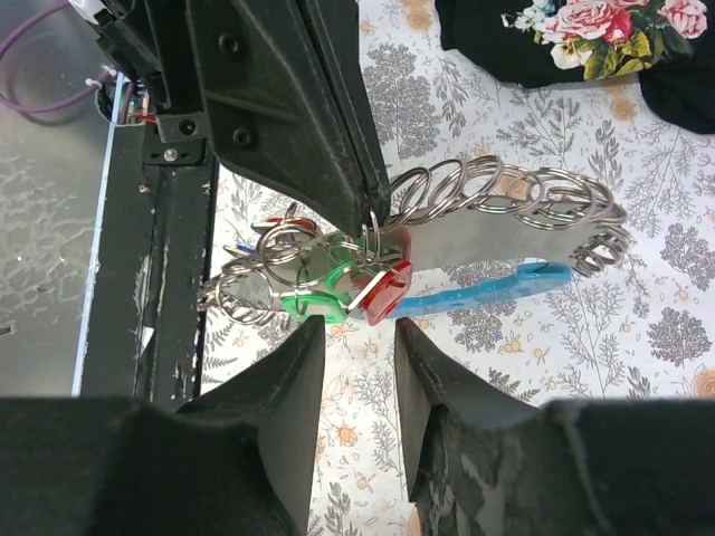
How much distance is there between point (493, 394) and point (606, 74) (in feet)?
1.717

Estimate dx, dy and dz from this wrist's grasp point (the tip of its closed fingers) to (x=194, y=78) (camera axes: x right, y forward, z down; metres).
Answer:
(-0.060, 0.010, -0.090)

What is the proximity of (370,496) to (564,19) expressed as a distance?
0.556 m

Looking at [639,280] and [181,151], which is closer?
[639,280]

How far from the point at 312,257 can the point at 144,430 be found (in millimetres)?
102

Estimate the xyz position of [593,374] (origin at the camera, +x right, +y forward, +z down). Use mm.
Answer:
(236, 441, 103)

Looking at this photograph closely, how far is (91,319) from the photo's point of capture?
1.529 feet

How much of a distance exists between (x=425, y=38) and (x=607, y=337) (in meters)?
0.404

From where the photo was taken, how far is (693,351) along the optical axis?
17.45 inches

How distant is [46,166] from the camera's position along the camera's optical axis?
0.507m

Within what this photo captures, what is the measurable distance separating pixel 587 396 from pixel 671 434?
466 millimetres

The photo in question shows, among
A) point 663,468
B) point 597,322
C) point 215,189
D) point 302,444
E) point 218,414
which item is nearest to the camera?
point 663,468

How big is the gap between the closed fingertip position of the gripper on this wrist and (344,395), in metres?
0.314

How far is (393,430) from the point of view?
436 mm

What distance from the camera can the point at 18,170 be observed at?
50.7cm

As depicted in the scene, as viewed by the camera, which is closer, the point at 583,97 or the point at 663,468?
the point at 663,468

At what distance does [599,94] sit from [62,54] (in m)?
0.656

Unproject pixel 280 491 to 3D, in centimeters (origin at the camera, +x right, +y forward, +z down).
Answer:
(-1.4, 7.5, 3.8)

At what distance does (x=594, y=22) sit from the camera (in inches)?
18.71

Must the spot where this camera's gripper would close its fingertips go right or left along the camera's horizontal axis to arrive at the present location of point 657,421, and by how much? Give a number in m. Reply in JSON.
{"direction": "right", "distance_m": 0.023}

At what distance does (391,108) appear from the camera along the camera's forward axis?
512mm

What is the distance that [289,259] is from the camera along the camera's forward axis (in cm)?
13.9

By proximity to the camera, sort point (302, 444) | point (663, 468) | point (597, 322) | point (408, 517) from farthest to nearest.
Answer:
point (597, 322) > point (408, 517) > point (302, 444) > point (663, 468)

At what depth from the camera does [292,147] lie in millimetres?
130

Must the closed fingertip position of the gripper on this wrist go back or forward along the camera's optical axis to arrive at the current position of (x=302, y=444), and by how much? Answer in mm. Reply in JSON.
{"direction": "back", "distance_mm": 49}

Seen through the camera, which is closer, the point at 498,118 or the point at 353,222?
the point at 353,222

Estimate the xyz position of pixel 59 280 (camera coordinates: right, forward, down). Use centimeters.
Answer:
(-33.2, 47.7, 0.9)
